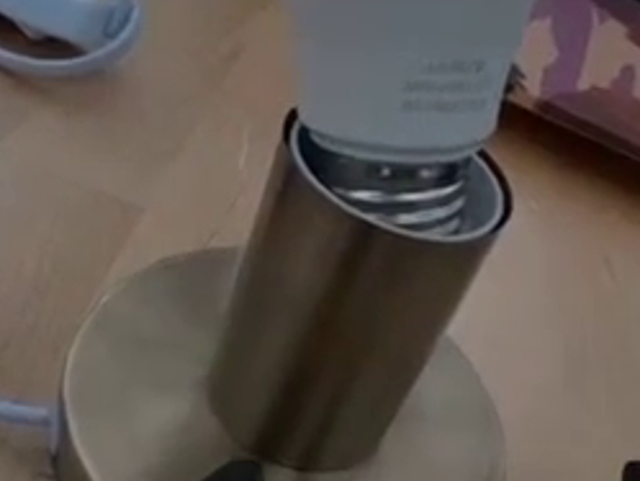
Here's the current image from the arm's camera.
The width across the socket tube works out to 1.5 in.
